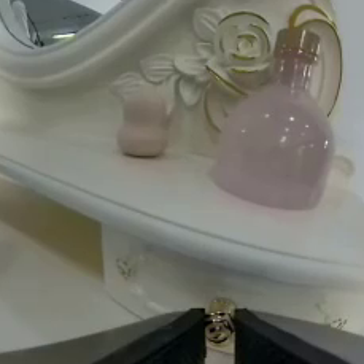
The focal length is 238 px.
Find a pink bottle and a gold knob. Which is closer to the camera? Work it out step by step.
Pink bottle: pixel (275, 143), depth ≈ 13.8 cm
Gold knob: pixel (218, 328), depth ≈ 10.3 cm
Depths: 10.3 < 13.8
Closer to the camera: gold knob
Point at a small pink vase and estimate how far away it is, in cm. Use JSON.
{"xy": [143, 124], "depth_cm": 18.3}
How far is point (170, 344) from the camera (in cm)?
7.8
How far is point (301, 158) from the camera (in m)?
0.14
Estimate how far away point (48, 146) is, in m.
0.18
